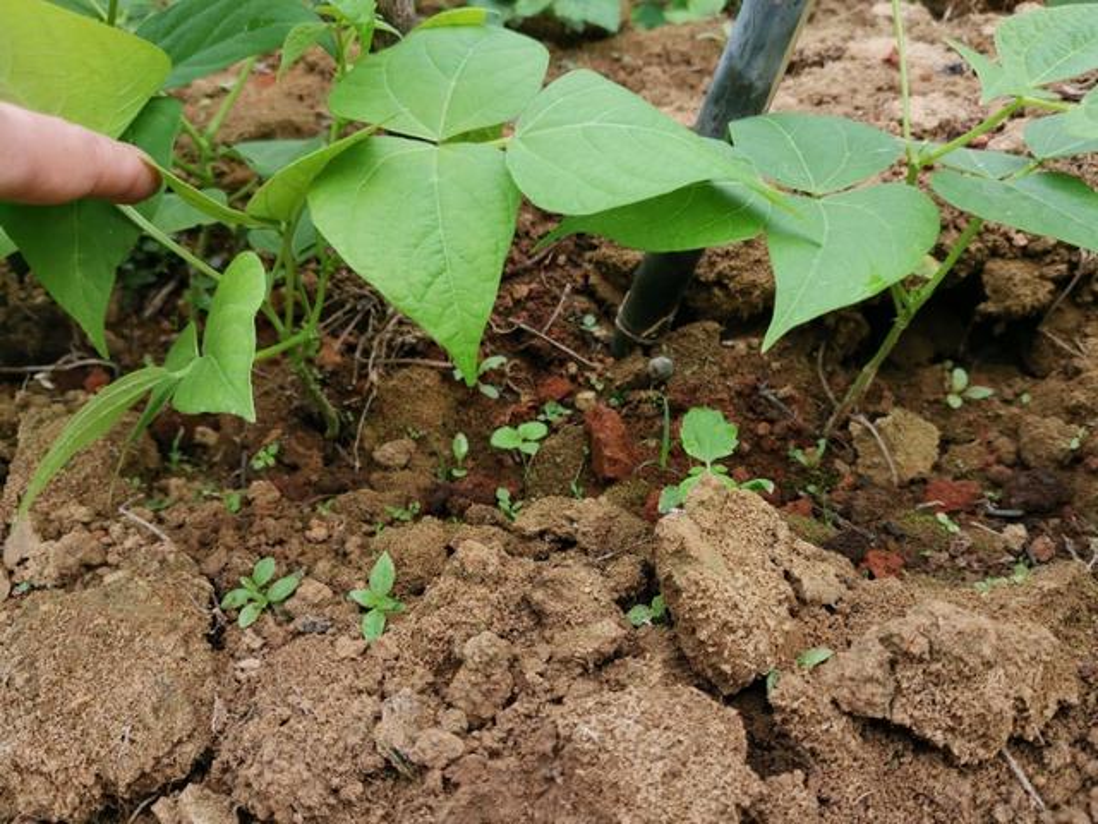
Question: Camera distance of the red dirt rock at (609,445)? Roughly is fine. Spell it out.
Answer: Three hundred ninety-eight millimetres

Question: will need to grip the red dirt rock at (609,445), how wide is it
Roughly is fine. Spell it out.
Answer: Thirteen millimetres

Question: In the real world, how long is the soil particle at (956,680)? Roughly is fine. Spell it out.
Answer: Fifty-eight millimetres

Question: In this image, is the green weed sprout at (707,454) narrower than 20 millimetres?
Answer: No

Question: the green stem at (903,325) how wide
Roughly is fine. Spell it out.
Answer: Four millimetres

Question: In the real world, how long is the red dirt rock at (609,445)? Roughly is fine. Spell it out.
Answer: Twenty-three millimetres

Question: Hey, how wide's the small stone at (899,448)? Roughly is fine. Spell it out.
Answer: Twenty-five millimetres

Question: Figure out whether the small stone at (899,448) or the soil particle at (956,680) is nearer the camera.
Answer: The soil particle

